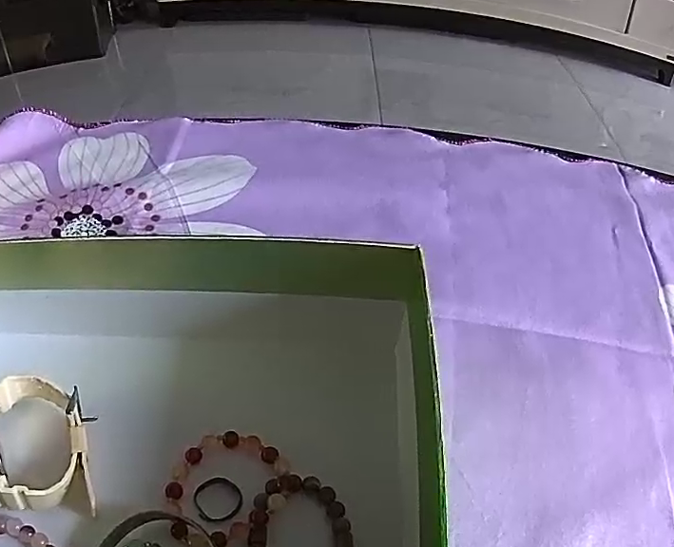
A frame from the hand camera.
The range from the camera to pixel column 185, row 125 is 0.44 meters.
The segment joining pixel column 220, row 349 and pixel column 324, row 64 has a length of 1.36 meters.
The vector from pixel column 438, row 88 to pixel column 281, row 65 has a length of 0.41 meters.
